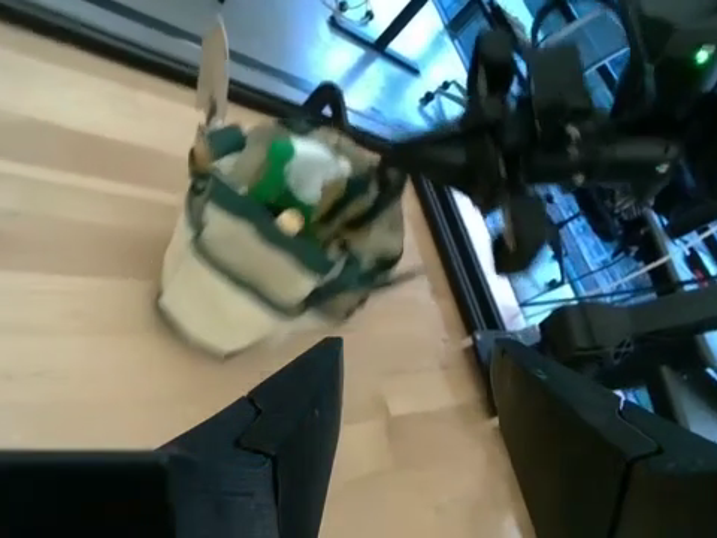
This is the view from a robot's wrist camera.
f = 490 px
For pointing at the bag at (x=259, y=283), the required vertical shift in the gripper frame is down.
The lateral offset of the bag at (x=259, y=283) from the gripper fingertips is 9.0 centimetres left.
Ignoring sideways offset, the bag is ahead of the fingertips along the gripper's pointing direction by 22.0 centimetres.
